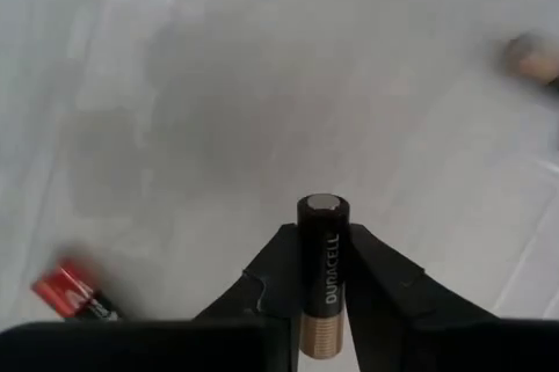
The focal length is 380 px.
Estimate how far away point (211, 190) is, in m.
0.141
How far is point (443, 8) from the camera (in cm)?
14.0
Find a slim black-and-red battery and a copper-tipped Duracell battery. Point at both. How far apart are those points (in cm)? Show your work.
Slim black-and-red battery: at (65, 287), depth ≈ 12.9 cm
Copper-tipped Duracell battery: at (322, 209), depth ≈ 9.1 cm
Offset in the image plane ≈ 9.0 cm
Depth offset = 12.9 − 9.1 = 3.8 cm
Total distance = √(offset in the image plane² + depth offset²) = √(9.0² + 3.8²) = 9.8 cm
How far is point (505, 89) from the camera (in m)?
0.155
